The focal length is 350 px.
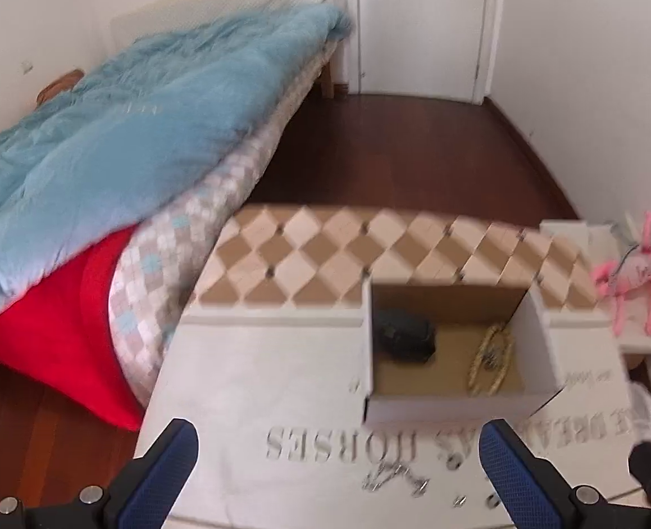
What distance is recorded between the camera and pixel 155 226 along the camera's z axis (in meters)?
0.48

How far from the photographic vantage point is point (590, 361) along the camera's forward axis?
1.050 feet

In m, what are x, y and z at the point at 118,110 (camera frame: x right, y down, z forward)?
(-0.355, -0.284, 0.481)

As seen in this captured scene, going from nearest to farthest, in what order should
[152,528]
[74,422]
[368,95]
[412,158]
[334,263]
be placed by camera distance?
1. [152,528]
2. [334,263]
3. [74,422]
4. [412,158]
5. [368,95]

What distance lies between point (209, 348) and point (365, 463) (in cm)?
21.2

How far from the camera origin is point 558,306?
0.38 metres

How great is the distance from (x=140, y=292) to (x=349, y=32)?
6.742ft

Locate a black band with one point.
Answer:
[404, 336]

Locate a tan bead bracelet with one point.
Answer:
[491,358]

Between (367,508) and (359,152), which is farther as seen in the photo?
(359,152)

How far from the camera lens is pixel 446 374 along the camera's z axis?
12.93 inches

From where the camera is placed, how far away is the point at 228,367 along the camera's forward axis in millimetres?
350

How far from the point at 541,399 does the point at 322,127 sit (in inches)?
70.37

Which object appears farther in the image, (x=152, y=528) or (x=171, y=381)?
(x=171, y=381)

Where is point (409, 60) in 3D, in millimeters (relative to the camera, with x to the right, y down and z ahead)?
(537, -1390, 1980)

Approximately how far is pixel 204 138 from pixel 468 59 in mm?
2131

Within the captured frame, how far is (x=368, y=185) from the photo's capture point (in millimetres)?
1371

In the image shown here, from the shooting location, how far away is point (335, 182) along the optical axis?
1389 millimetres

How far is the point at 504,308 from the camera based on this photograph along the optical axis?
1.128 ft
